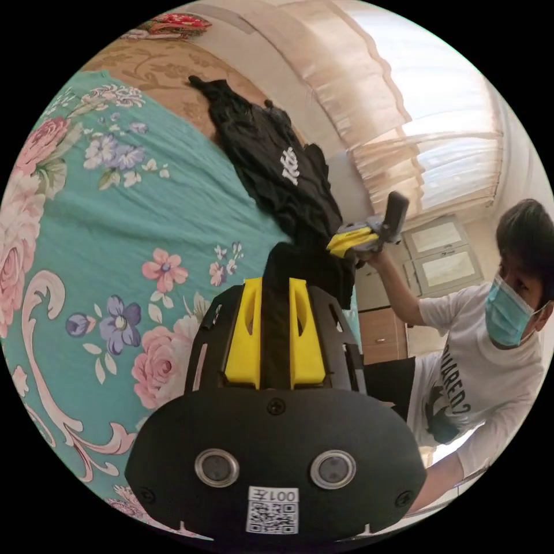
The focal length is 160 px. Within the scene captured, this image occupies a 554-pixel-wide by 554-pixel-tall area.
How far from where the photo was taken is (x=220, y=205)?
0.204 m

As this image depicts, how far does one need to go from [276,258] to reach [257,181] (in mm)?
154

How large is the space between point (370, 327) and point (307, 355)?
2.148 metres

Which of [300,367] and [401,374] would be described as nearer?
[300,367]

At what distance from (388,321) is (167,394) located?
7.145 ft

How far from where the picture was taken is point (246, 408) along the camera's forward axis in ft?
0.146

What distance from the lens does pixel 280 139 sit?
456mm

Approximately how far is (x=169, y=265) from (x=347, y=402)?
0.168 meters

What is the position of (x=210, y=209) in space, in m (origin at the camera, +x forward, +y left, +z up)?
(0.189, 0.090, 0.095)

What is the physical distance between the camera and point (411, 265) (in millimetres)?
1701

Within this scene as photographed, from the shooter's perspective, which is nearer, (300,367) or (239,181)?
(300,367)

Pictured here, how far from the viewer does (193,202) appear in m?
0.168

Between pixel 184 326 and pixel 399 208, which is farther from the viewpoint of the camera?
pixel 399 208

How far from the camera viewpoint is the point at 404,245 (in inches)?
71.84

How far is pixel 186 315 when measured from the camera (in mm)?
137

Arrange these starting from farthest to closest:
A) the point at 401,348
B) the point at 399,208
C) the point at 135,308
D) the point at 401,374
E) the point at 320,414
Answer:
1. the point at 401,348
2. the point at 401,374
3. the point at 399,208
4. the point at 135,308
5. the point at 320,414

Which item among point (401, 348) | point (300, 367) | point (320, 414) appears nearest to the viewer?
point (320, 414)

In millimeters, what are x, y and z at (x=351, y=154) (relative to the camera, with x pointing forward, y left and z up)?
(1005, -590, 1039)

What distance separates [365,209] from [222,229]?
1.912 metres

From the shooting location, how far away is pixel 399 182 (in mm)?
1162

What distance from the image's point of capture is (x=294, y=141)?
53.3cm

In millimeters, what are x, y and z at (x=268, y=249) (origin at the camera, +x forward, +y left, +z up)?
(274, 20, 56)

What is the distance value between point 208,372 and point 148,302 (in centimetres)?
9.8
